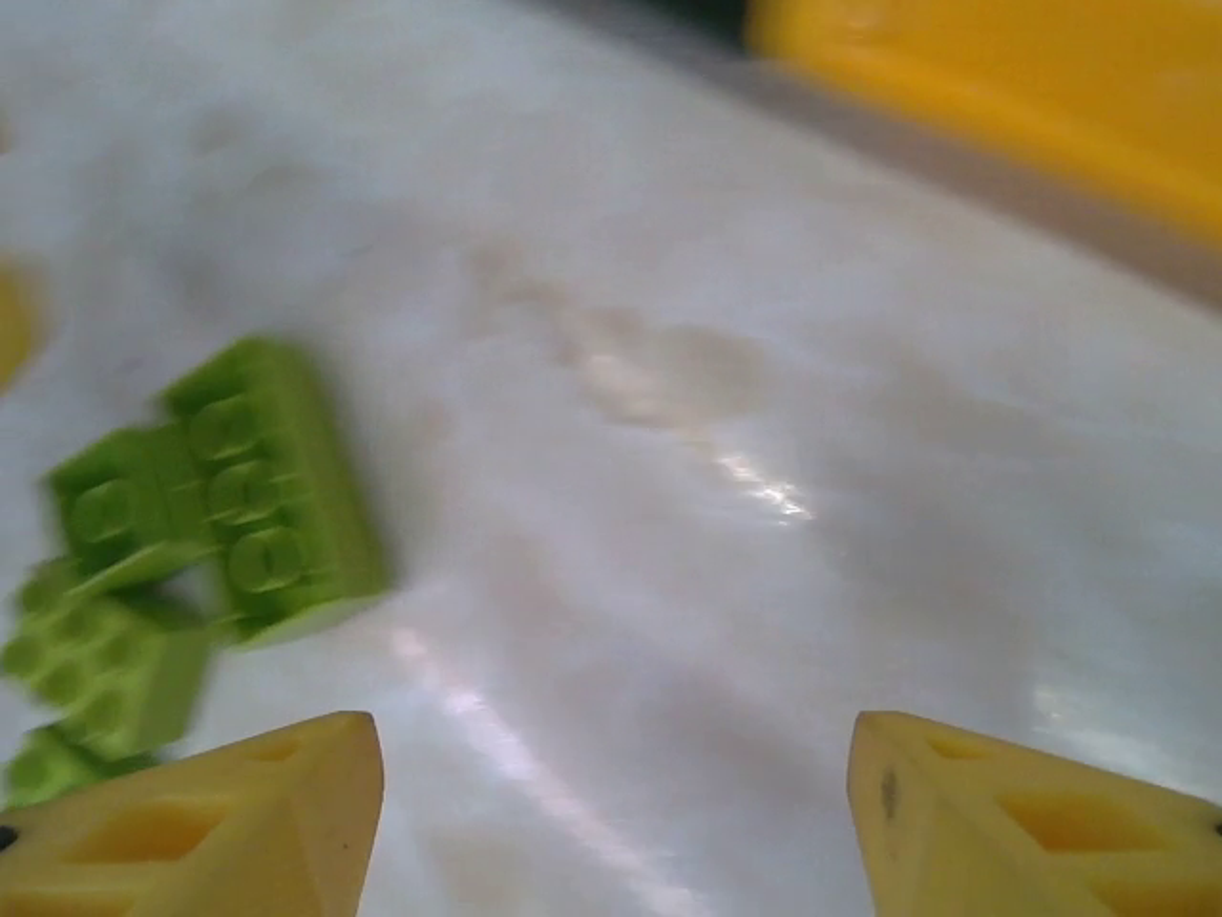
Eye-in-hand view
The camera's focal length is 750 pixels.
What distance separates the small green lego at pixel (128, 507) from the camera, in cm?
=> I'd say 17.6cm.
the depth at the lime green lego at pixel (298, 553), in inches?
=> It's roughly 6.3in from the lens.
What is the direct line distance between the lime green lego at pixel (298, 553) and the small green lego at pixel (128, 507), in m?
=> Roughly 0.050m.
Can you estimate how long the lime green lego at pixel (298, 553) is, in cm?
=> Roughly 6.8cm at its longest.
